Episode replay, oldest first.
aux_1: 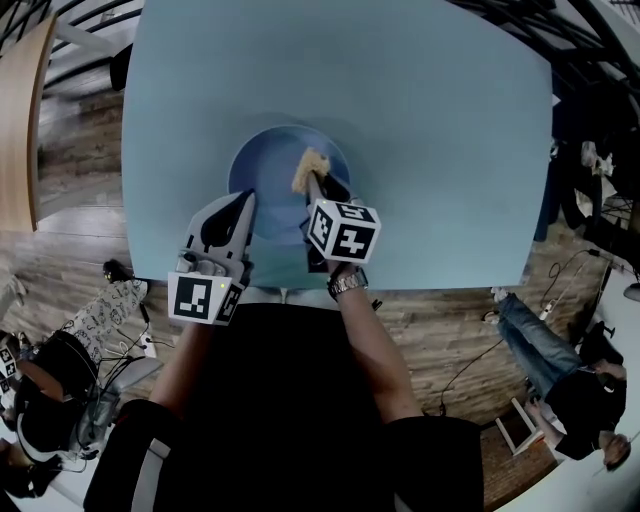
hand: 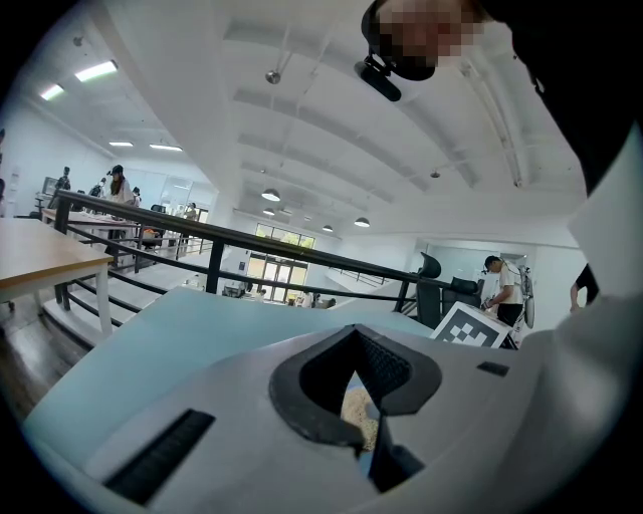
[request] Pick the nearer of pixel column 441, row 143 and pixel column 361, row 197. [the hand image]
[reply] Out of pixel column 441, row 143 and pixel column 361, row 197, closest to the camera is pixel column 441, row 143.
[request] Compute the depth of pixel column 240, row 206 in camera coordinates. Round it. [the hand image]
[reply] The z-distance from the camera to pixel column 240, row 206 is 5.9 meters.
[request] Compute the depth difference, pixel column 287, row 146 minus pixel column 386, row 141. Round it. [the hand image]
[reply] The difference in camera distance, pixel column 287, row 146 minus pixel column 386, row 141, is 0.8 meters.
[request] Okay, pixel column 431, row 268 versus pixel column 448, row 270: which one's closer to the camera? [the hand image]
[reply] Of pixel column 431, row 268 and pixel column 448, row 270, the shallower in depth is pixel column 431, row 268.
